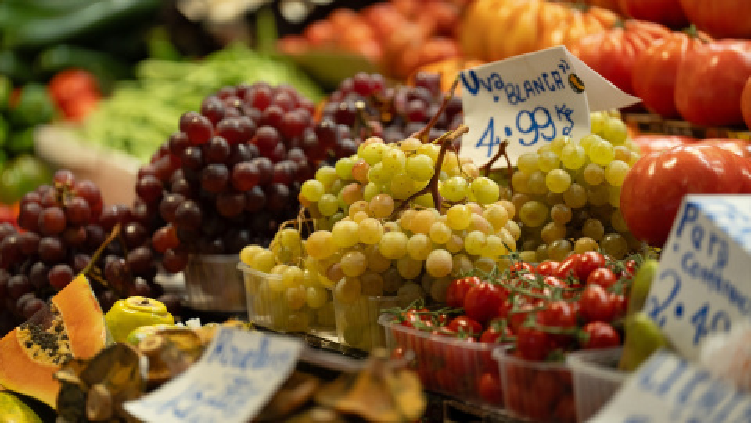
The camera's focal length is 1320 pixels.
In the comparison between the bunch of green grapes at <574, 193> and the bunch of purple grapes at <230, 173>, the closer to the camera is the bunch of green grapes.
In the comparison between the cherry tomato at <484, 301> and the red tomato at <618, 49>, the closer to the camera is the cherry tomato.
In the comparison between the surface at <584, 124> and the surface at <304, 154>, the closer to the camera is the surface at <584, 124>.
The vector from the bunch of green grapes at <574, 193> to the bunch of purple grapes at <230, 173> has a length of 12.0 in.
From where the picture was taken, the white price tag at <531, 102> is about 40.3 in away.
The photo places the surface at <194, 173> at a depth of 43.4 in.
